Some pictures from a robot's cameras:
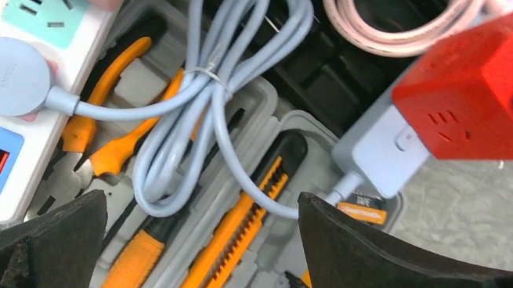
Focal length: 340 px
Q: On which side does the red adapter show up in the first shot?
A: right
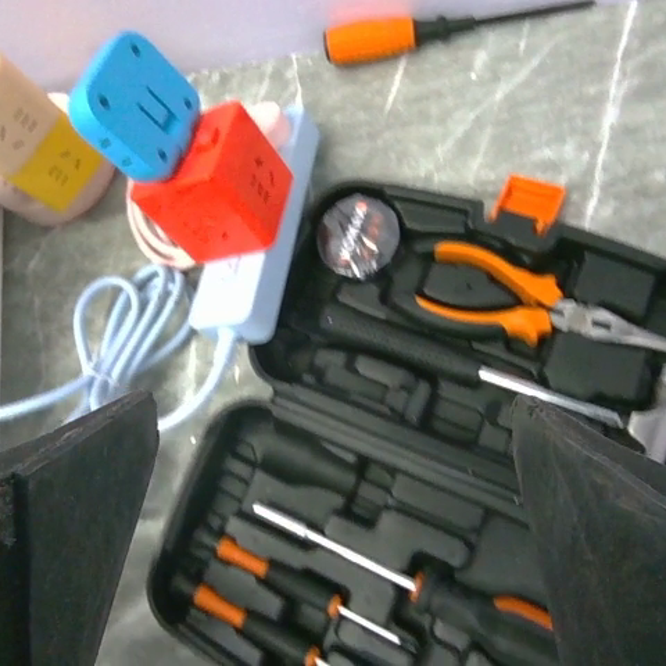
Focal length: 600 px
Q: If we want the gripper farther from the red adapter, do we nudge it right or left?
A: right
